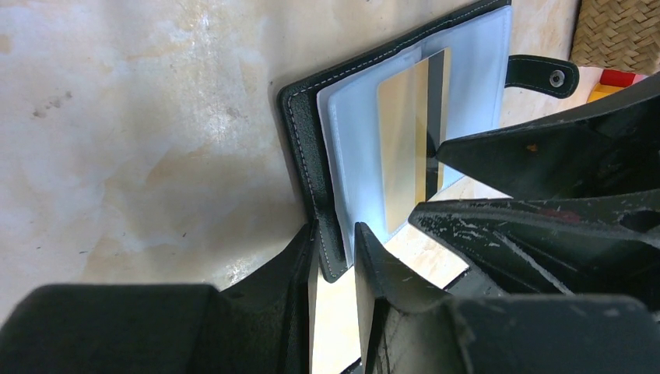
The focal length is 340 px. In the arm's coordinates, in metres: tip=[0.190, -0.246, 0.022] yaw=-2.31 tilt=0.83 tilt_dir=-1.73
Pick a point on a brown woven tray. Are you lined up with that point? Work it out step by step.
Brown woven tray: at (617, 30)
Where the gripper would land if lowered straight down: (329, 226)
Gap right in the picture ≈ 0.270 m
Gap up in the picture ≈ 0.080 m
Picture right, in the arm's axes = (cos(yaw), sin(yaw)) = (cos(-2.31), sin(-2.31)) = (-0.674, -0.739)
Picture up, in the arm's axes = (-sin(yaw), cos(yaw)) = (0.739, -0.674)
Move = gap right · picture right + gap up · picture up = 0.270 · (-0.674, -0.739) + 0.080 · (0.739, -0.674) = (-0.123, -0.253) m
New position = tip + move = (0.190, -0.246) + (-0.123, -0.253) = (0.067, -0.499) m
Length of the move = √((-0.123)² + (-0.253)²) = 0.281 m
Lined up (within 0.02 m)? 0.281 ≥ 0.02, so no
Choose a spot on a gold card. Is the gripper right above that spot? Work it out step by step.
Gold card: at (413, 99)
Where the gripper would land if lowered straight down: (329, 226)
Gap right in the picture ≈ 0.048 m
Gap up in the picture ≈ 0.051 m
Picture right, in the arm's axes = (cos(yaw), sin(yaw)) = (cos(-2.31), sin(-2.31)) = (-0.674, -0.739)
Picture up, in the arm's axes = (-sin(yaw), cos(yaw)) = (0.739, -0.674)
Move = gap right · picture right + gap up · picture up = 0.048 · (-0.674, -0.739) + 0.051 · (0.739, -0.674) = (0.005, -0.070) m
New position = tip + move = (0.190, -0.246) + (0.005, -0.070) = (0.195, -0.316) m
Length of the move = √(0.005² + (-0.070)²) = 0.070 m
Lined up (within 0.02 m)? 0.070 ≥ 0.02, so no
